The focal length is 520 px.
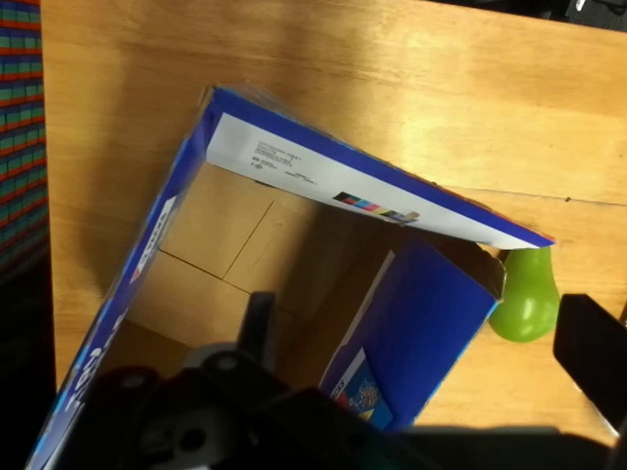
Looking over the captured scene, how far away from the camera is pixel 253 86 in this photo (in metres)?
0.42

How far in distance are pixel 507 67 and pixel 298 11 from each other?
17.6 centimetres

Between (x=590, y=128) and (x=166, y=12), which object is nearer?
(x=166, y=12)

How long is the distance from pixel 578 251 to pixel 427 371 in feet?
0.97

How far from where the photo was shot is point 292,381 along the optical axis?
436 mm

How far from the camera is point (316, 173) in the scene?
0.778 feet

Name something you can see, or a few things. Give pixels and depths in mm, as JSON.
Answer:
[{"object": "blue printed box", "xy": [303, 168], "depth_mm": 236}]

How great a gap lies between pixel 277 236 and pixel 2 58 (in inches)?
24.49

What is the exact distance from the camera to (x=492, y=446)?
0.09 m

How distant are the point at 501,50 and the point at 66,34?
1.107 feet

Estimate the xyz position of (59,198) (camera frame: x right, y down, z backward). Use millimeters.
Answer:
(-210, -30, -436)

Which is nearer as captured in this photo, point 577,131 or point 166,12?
point 166,12

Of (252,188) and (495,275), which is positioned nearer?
(495,275)

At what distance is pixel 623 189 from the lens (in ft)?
1.54

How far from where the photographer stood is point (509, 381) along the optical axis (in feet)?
1.75

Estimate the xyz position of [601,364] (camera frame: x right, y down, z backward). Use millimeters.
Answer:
(74, 33, -134)

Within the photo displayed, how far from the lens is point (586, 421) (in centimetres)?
55.9

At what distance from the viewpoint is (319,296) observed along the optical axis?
0.48m
